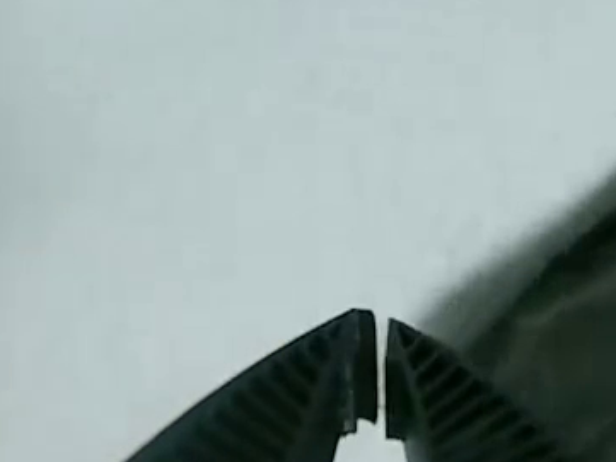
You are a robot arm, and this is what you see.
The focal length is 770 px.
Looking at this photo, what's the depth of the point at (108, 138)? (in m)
Close to 0.214 metres.
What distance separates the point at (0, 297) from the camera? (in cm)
I'd say 22.5 centimetres.
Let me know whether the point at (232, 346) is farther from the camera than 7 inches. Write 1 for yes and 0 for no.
1
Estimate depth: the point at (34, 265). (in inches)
Its depth is about 8.8 inches.
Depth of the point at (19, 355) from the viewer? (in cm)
The point at (19, 355) sits about 23.1 centimetres away.
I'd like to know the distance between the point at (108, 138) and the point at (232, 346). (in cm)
~6.9 centimetres
